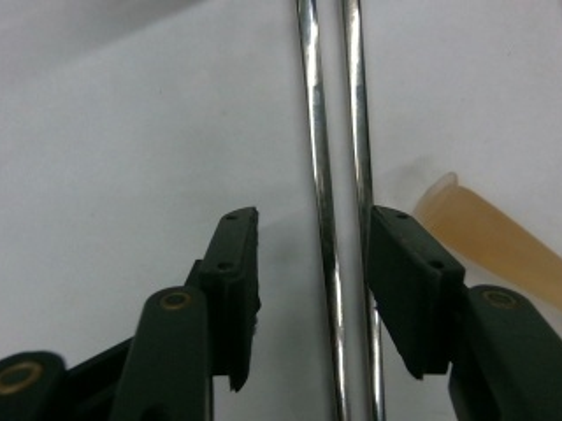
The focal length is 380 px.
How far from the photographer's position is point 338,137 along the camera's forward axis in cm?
12.9

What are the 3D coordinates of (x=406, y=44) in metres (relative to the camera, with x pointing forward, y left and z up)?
(0.129, -0.043, 0.057)

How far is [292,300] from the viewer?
12.9cm

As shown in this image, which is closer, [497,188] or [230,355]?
[230,355]

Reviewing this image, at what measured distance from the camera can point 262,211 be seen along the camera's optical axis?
129 mm

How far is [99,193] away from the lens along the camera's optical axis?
0.420 ft

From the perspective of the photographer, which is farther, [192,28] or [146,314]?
[192,28]

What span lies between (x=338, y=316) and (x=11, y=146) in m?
0.12

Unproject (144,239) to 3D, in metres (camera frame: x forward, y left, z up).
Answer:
(0.128, 0.046, -0.010)

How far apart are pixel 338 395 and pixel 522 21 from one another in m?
0.14

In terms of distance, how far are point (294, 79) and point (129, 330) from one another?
0.10m

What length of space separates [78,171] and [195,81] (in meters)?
0.05

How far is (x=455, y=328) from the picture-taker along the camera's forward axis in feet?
0.23

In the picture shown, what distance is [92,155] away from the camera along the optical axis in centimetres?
12.8

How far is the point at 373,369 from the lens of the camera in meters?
0.13

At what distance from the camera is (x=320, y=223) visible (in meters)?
0.13

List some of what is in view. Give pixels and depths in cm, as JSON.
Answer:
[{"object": "metal chopsticks", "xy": [325, 220], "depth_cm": 12.9}, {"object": "amber spoon", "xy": [517, 264], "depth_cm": 12.2}]
